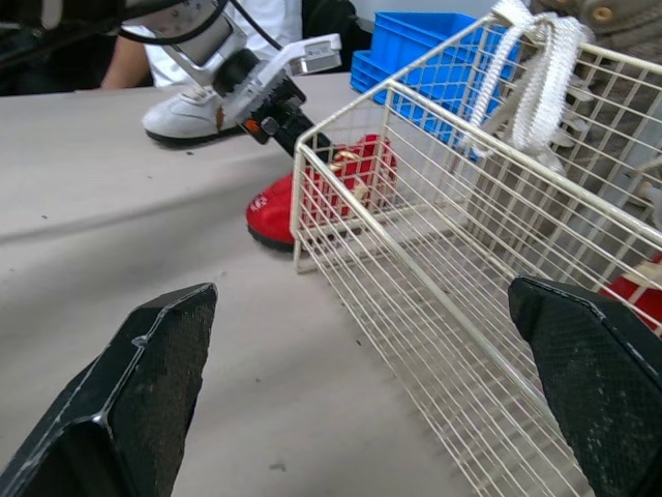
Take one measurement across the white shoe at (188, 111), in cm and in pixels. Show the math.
Real size ≈ 6.0 cm
Opposite edges: (183, 91), (196, 143)
Size in pixels = √((196 - 183)² + (143 - 91)²) = 54 px
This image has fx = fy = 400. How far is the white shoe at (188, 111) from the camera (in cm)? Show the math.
Depth = focal length × real size / size in pixels = 400 × 6.0 / 54 = 44.4 cm
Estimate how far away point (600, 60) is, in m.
0.212
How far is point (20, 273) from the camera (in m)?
0.290
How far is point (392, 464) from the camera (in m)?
0.214
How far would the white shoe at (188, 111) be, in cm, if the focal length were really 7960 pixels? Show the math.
Depth = focal length × real size / size in pixels = 7960 × 6.0 / 54 = 884.4 cm
